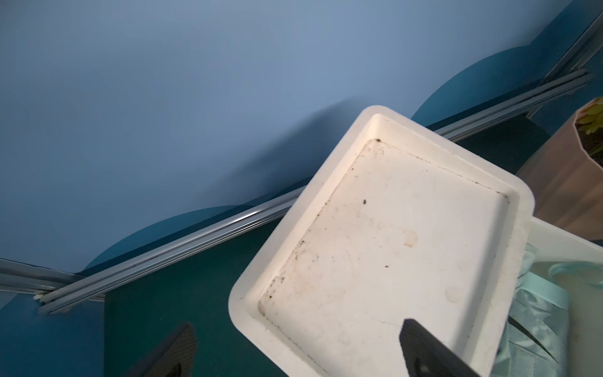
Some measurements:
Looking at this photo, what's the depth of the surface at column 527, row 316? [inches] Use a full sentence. From the lens, the surface at column 527, row 316 is about 8.7 in away.
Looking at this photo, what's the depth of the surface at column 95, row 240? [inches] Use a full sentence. From the lens, the surface at column 95, row 240 is about 15.0 in away.
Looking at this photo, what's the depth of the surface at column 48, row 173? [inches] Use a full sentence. From the lens, the surface at column 48, row 173 is about 10.3 in away.
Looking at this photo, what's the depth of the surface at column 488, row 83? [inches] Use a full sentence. From the lens, the surface at column 488, row 83 is about 19.2 in away.
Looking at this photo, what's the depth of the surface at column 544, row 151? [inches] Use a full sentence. From the lens, the surface at column 544, row 151 is about 14.5 in away.
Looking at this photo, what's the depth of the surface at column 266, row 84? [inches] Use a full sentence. From the lens, the surface at column 266, row 84 is about 11.6 in away.
